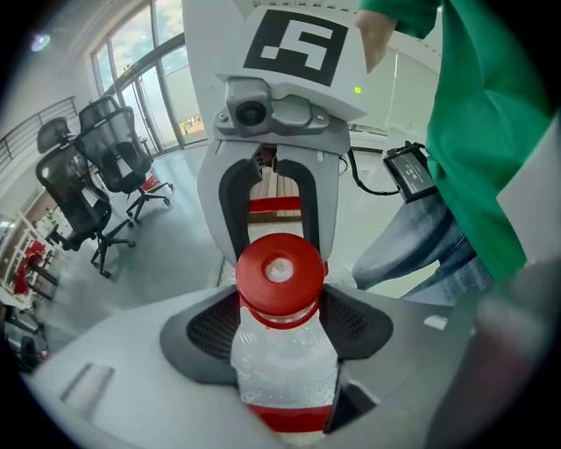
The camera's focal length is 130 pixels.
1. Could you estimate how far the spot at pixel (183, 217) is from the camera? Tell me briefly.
3.4 ft from the camera.
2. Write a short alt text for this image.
Robotic gripper holding a red-topped object indoors
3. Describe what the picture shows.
A wide-angle view shows a gripper holding a clear object with a round red top, with black office chairs and tall windows on the left and a person in a green shirt and jeans on the right.
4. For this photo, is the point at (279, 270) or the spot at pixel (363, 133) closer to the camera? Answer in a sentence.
The point at (279, 270) is nearer the lens.
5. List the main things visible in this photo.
Gripper, red-topped clear object, office chairs, person, windows
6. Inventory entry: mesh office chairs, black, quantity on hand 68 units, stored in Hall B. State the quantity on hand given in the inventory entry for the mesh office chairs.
The entry lists 68 units on hand.
